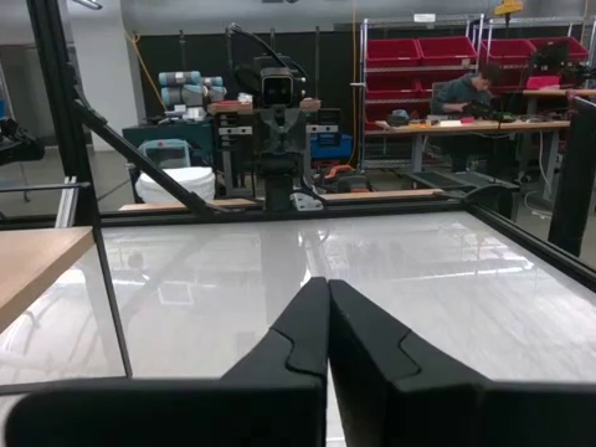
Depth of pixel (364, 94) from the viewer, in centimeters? Roughly 433.0 centimeters.
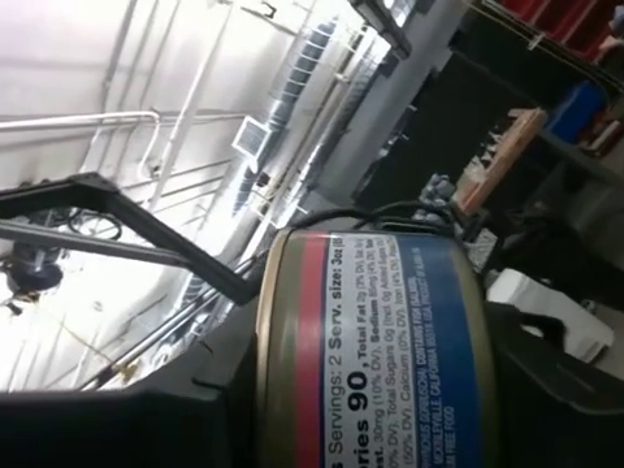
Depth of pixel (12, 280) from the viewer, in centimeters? Roughly 275.7 centimeters.
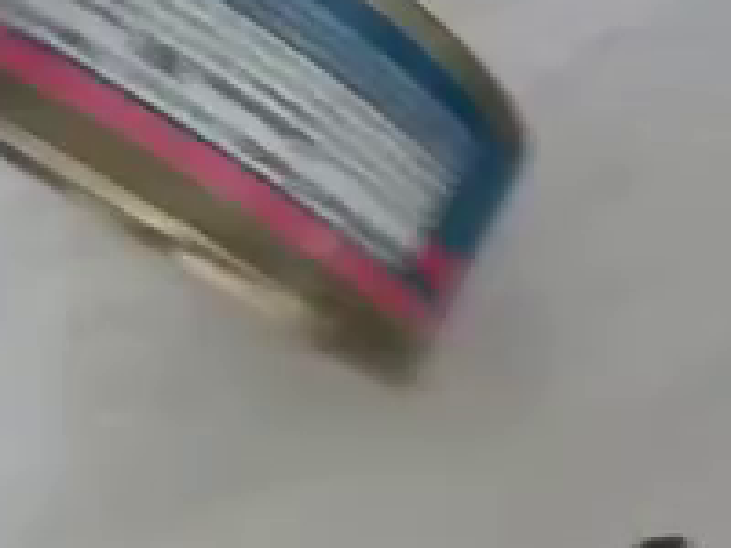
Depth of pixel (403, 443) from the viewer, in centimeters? Roughly 24.8 centimeters.
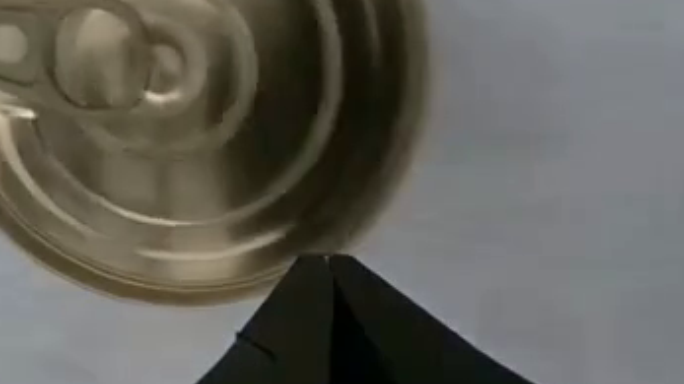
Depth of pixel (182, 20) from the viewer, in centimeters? Roughly 12.4 centimeters.
